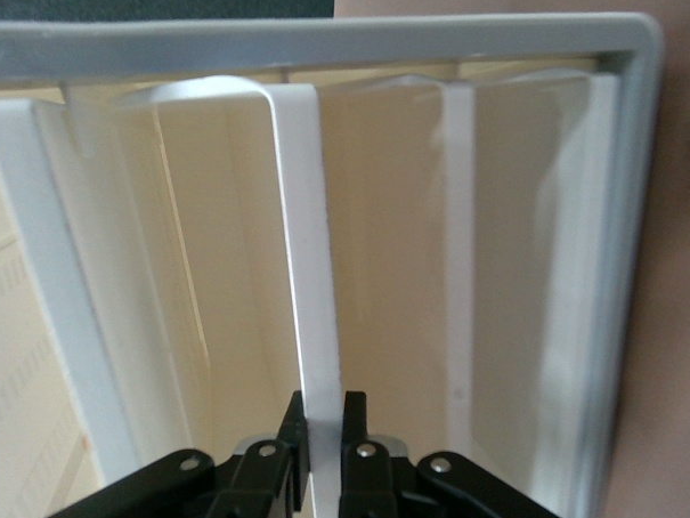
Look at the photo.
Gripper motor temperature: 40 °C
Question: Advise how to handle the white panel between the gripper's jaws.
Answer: Grip its thin edge gently.

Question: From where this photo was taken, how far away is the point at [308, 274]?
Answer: 12.4 cm

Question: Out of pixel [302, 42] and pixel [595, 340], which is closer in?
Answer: pixel [302, 42]

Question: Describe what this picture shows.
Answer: A black two-jaw gripper is positioned around the edge of a white upright panel, with more pale panels beside it inside a light grey rounded frame.

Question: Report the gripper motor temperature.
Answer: The gripper motor temperature is 40 °C.

